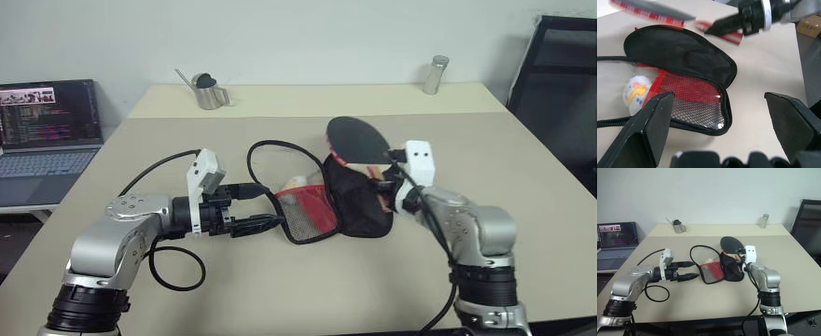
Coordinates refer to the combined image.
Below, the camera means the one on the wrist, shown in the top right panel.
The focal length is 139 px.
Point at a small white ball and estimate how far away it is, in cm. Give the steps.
Position in the image: (637, 92)
Opposite edges: (628, 108), (642, 75)
Apparent span = √((642 − 628)² + (108 − 75)²) = 36 px
Actual span ≈ 5.3 cm
Depth = focal length × actual span ÷ apparent span = 139 × 5.3 ÷ 36 = 20.5 cm
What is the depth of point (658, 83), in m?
0.205
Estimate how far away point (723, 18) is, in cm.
25.8
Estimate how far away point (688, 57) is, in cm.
31.2
